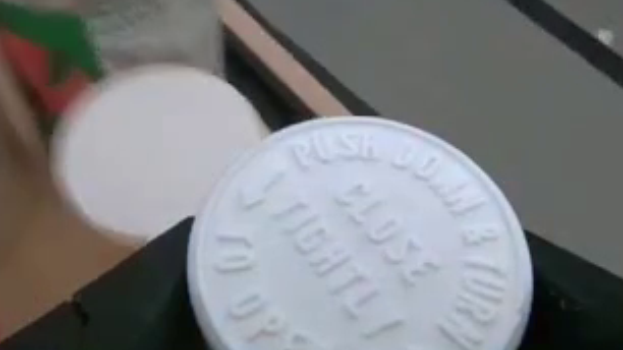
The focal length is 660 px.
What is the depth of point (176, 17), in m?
0.164
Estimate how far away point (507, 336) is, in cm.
7.5
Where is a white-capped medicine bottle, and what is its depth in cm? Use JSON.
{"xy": [359, 265], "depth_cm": 7.8}
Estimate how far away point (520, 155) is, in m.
1.221
